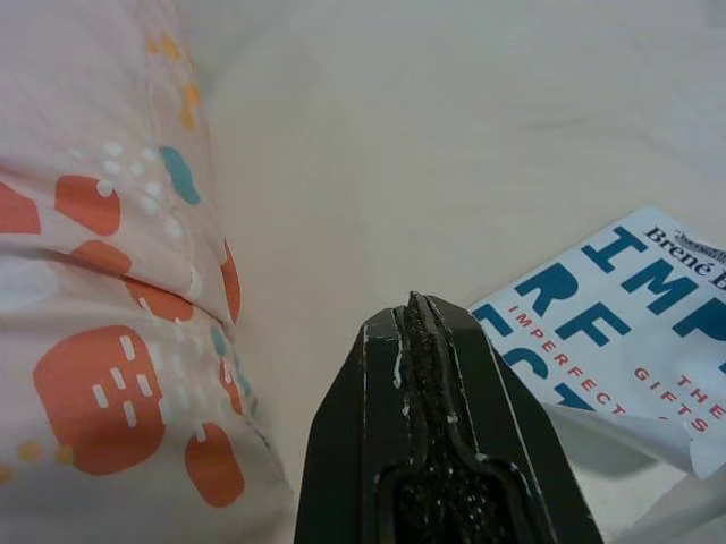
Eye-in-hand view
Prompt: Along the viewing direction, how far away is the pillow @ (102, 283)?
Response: ~154 mm

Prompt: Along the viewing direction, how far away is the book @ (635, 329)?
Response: ~267 mm

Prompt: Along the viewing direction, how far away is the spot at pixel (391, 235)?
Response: ~306 mm

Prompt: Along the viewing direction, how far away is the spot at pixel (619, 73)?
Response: ~389 mm

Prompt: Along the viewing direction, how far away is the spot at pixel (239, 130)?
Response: ~340 mm

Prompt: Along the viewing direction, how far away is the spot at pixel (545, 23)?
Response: ~413 mm

